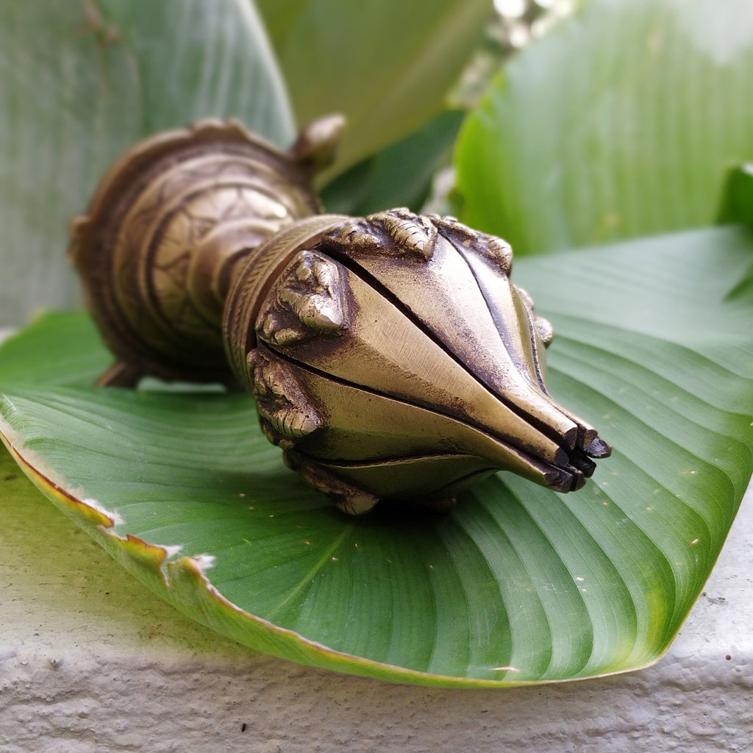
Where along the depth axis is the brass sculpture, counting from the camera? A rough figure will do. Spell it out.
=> two hundred eighty-six millimetres
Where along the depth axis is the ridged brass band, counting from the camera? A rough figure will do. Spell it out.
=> three hundred nineteen millimetres
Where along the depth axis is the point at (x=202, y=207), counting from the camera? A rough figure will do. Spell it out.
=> four hundred one millimetres
